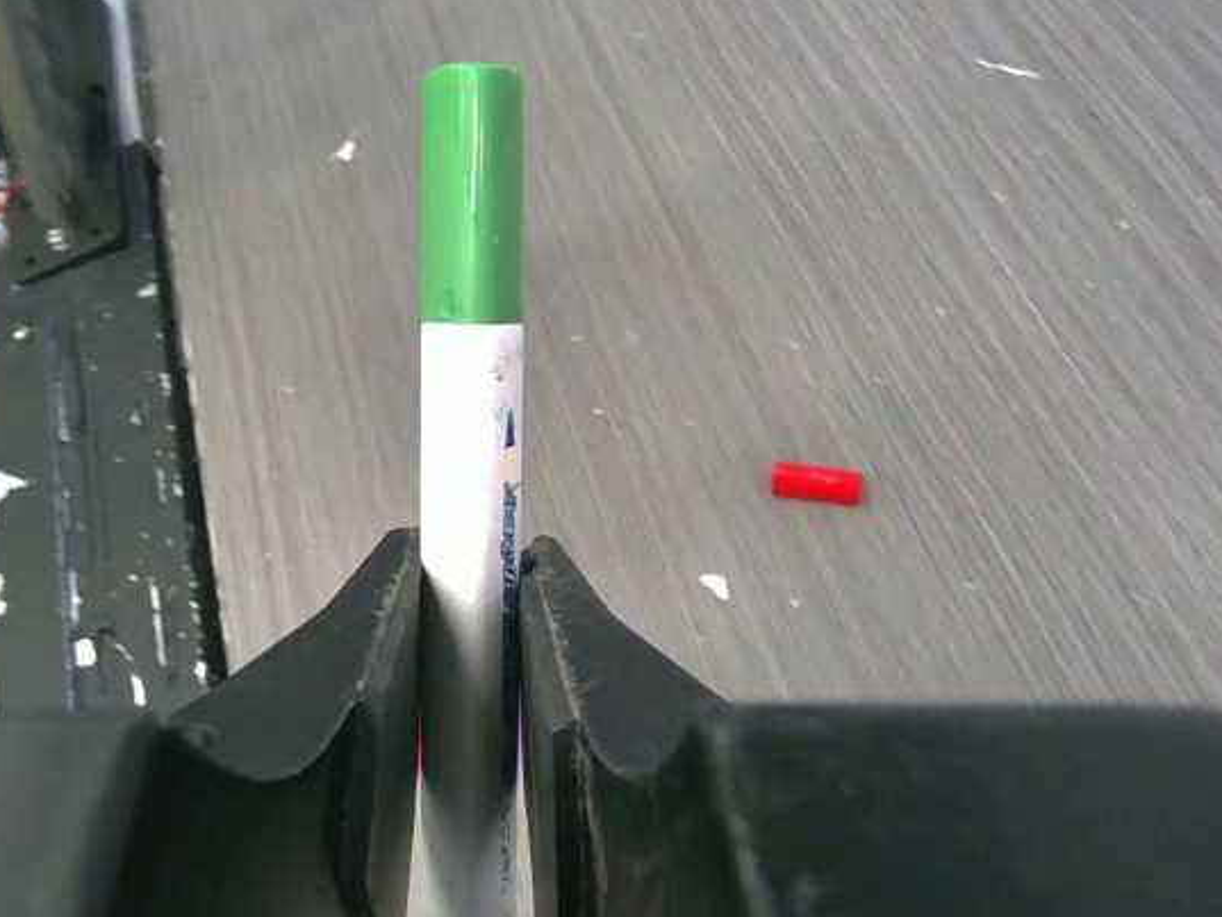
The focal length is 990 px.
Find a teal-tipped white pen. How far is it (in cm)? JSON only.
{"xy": [474, 94], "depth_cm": 11.2}
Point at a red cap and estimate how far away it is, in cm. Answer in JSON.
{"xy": [802, 481], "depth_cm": 34.3}
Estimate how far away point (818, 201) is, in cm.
39.3
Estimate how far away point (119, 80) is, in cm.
55.8
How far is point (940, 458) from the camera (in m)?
0.34
